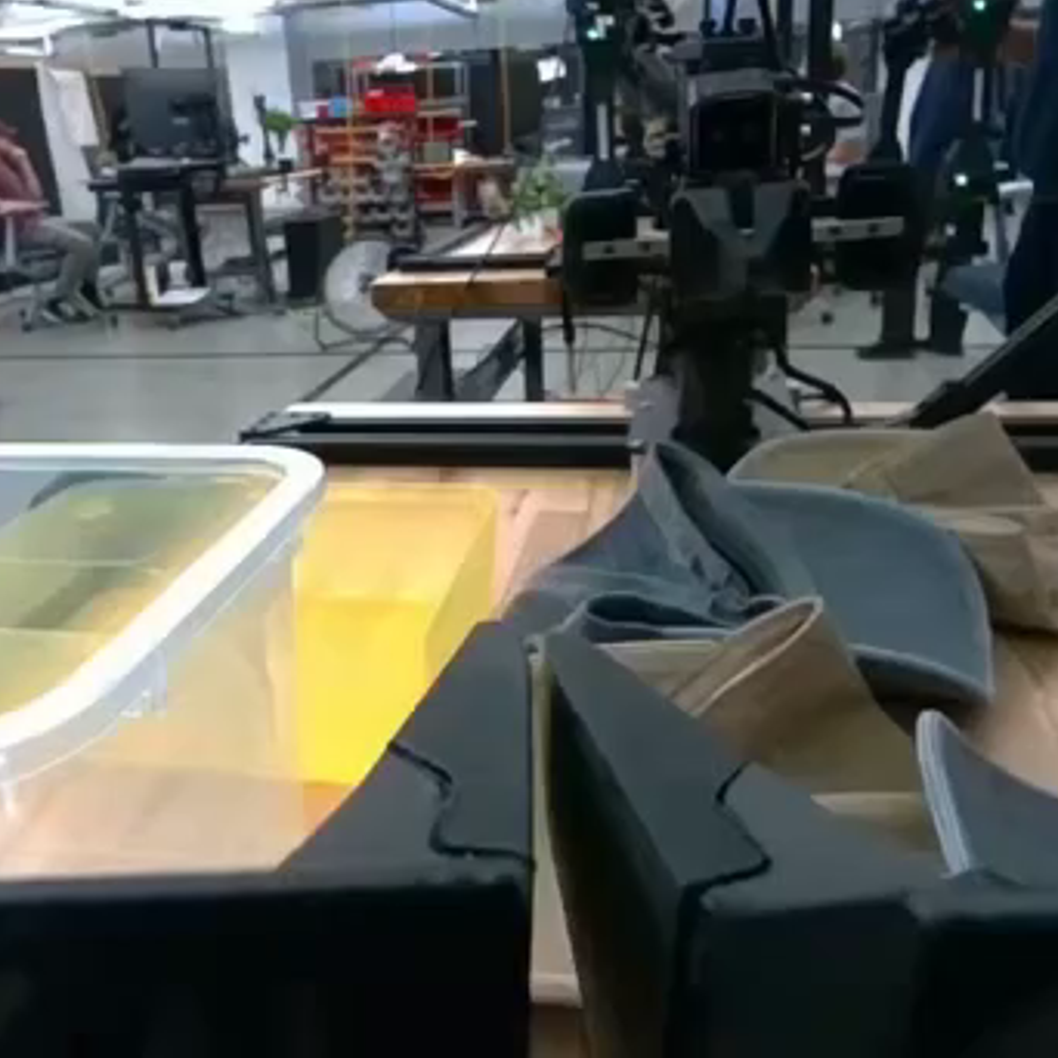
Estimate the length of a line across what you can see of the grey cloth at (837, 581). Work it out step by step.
Real size ≈ 21.4 cm
Edges: (591, 536), (984, 608)
Size in the image = sqrt((984 - 591)^2 + (608 - 536)^2) = 400 px
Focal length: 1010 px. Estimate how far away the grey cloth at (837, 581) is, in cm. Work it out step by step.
Depth = focal length * real size / size in the image = 1010 * 21.4 / 400 = 54.0 cm
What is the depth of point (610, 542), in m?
0.592
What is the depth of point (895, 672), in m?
0.419
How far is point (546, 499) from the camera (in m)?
0.722
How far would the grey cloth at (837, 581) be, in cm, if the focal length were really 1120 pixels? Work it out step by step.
Depth = focal length * real size / size in the image = 1120 * 21.4 / 400 = 59.9 cm
